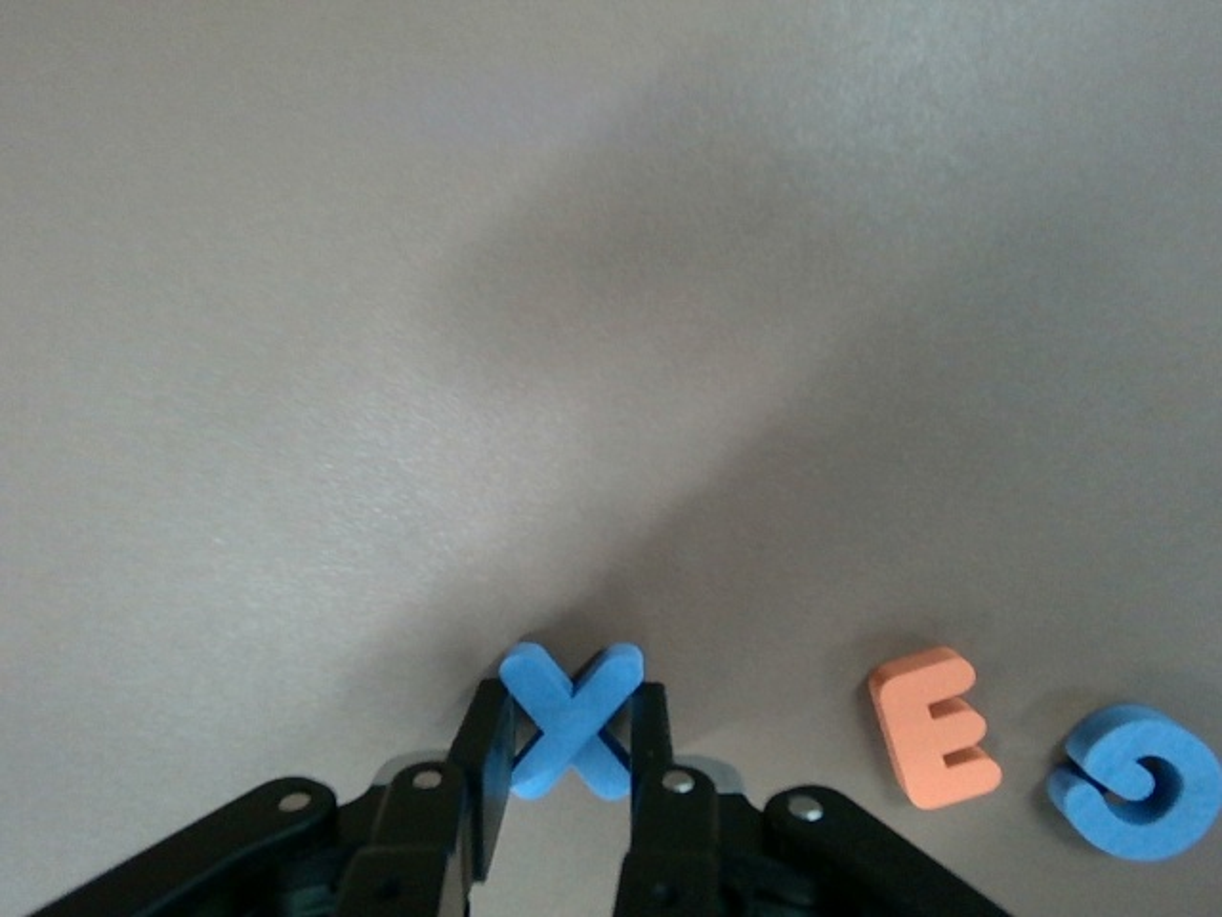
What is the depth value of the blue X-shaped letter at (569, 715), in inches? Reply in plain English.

Approximately 6.0 inches.

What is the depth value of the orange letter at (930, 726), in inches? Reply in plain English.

Approximately 6.2 inches.

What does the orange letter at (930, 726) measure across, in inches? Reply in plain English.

Just about 0.8 inches.

